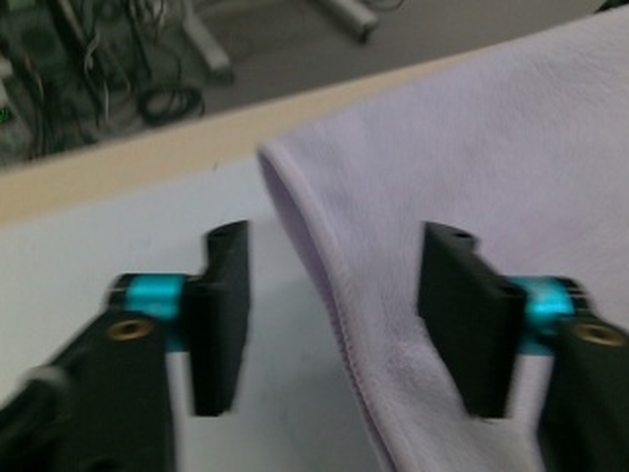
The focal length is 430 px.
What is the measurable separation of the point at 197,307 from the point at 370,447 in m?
0.139

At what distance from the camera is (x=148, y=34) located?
5.424ft

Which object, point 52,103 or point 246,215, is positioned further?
point 52,103

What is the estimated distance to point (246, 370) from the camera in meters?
0.201

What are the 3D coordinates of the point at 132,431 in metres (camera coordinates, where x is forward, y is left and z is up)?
(0.049, 0.021, -0.023)

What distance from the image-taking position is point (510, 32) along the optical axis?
1.616 metres

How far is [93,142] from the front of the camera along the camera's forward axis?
1279 millimetres

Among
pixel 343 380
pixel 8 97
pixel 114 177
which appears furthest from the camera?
pixel 8 97

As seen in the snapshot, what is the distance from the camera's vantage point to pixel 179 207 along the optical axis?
26.3cm

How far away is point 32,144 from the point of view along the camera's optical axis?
1.285 m

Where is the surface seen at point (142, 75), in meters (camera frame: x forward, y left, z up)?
(1.465, 0.604, 0.562)

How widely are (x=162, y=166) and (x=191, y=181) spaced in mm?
33

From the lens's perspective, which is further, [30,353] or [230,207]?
[230,207]

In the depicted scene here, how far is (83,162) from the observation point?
299 millimetres

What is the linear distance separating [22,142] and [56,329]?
135.7 centimetres

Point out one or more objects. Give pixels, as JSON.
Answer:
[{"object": "lilac towel", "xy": [508, 185]}]

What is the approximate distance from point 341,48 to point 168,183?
146.3 centimetres

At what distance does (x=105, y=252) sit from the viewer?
0.794 ft
